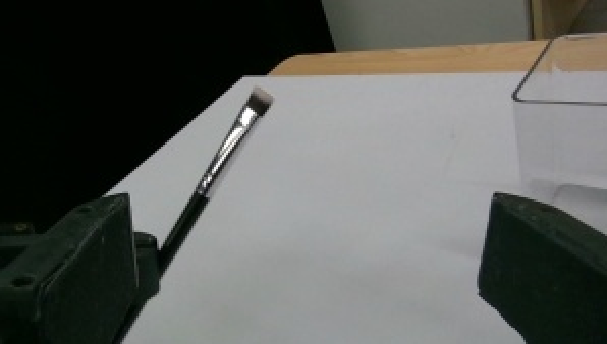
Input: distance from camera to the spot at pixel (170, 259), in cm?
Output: 19 cm
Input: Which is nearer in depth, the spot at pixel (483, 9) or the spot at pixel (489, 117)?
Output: the spot at pixel (489, 117)
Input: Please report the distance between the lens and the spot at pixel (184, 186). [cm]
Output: 46 cm
